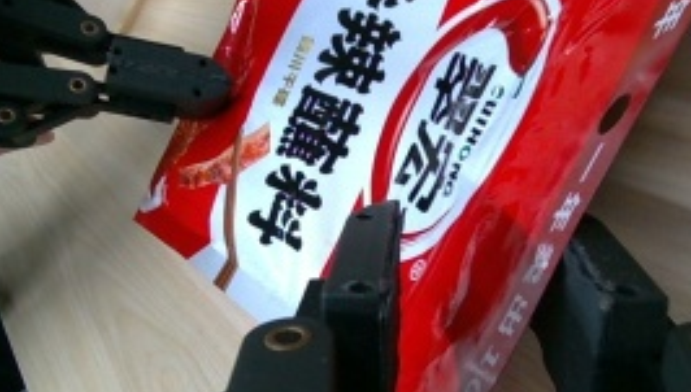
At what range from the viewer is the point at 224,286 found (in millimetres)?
200

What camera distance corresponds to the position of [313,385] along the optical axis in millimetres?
60

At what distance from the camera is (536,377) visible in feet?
0.41

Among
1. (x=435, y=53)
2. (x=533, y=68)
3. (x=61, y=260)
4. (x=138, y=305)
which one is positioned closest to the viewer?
(x=533, y=68)

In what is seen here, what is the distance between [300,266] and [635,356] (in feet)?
0.41

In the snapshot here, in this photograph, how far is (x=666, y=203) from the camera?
4.50 inches

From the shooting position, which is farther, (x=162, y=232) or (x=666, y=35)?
(x=162, y=232)

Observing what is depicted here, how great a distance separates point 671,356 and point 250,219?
154 mm

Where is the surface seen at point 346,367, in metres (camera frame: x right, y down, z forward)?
(0.000, 0.022, 0.074)

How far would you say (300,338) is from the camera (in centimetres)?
7.0

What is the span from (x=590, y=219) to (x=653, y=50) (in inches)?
1.09

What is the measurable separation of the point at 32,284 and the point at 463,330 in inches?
12.59

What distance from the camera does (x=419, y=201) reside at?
0.15m

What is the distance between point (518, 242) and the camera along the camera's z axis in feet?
0.31

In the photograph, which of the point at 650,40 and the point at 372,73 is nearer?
the point at 650,40

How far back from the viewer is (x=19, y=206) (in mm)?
408

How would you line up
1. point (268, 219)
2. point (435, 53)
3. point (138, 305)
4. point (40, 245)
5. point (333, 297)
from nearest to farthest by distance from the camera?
point (333, 297)
point (435, 53)
point (268, 219)
point (138, 305)
point (40, 245)

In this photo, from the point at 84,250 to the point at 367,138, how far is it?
0.656ft

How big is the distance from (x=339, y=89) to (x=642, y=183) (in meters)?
0.10

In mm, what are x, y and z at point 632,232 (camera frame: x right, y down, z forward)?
(63, 8, 118)

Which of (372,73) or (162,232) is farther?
(162,232)

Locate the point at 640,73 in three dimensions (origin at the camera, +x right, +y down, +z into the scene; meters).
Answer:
(0.044, -0.018, 0.081)

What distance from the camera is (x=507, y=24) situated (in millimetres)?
152
